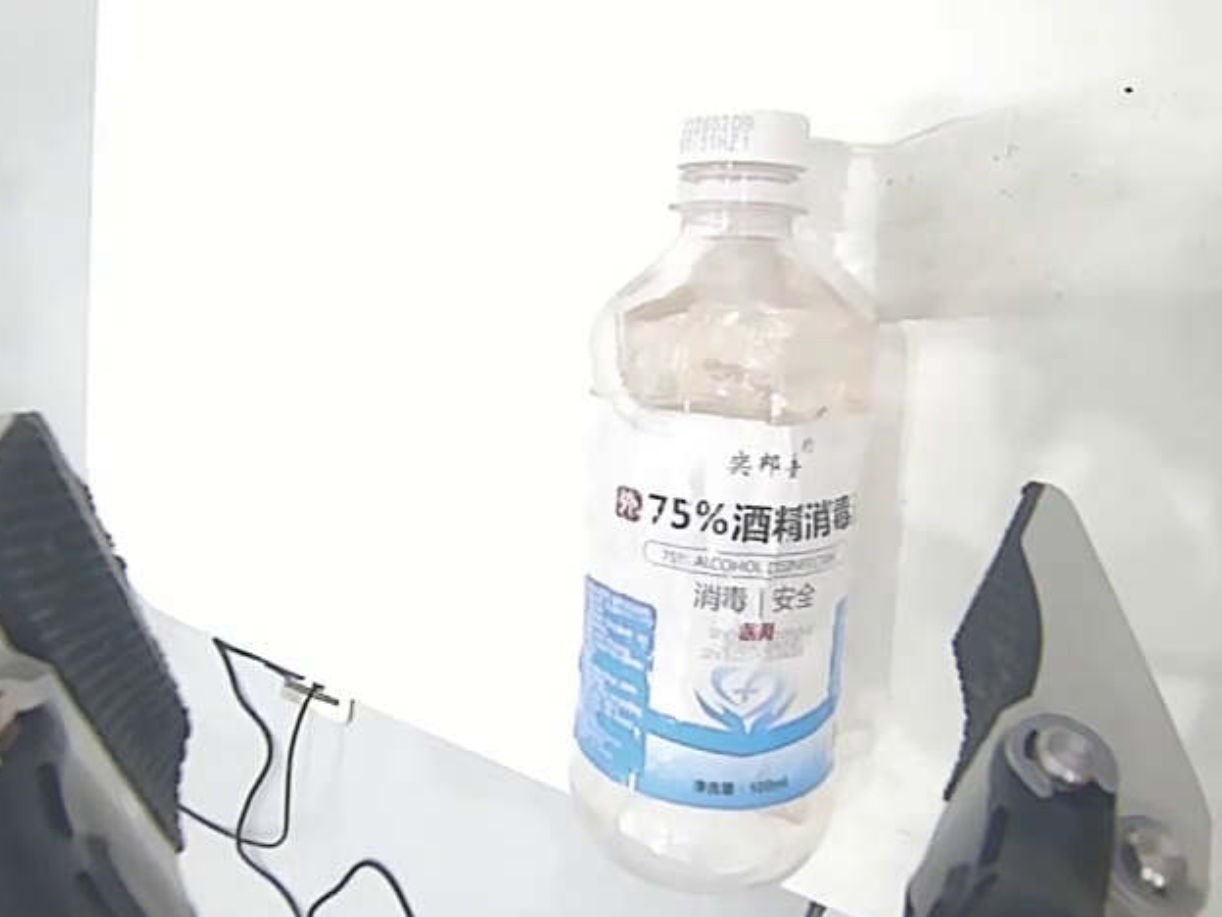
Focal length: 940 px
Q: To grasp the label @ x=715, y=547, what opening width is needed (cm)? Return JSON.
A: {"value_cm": 5.8}
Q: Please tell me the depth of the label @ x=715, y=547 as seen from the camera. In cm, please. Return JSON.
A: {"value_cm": 20.2}
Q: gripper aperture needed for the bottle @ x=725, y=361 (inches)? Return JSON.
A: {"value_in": 2.3}
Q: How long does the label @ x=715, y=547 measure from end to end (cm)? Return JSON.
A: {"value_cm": 8.9}
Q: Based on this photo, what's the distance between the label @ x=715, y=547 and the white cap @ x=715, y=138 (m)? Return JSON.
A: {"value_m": 0.087}
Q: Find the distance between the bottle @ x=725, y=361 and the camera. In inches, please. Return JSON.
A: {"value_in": 7.7}
